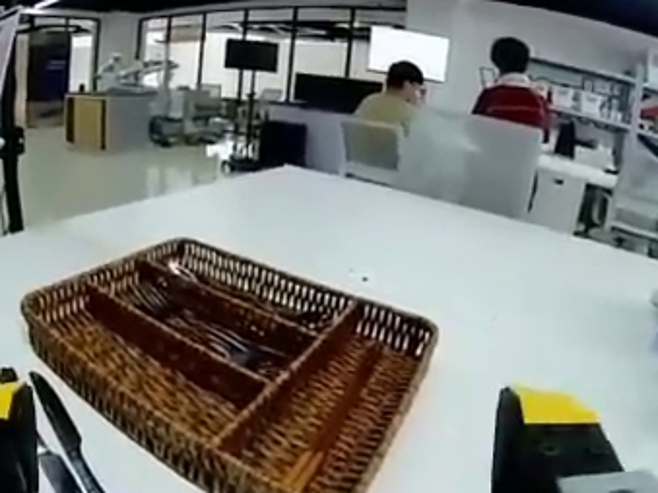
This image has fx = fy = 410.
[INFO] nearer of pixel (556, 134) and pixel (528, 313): pixel (528, 313)
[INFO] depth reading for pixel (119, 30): 4771 mm
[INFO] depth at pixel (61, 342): 283 mm
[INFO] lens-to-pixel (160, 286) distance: 452 mm
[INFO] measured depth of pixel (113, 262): 428 mm
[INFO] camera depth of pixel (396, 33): 2897 mm
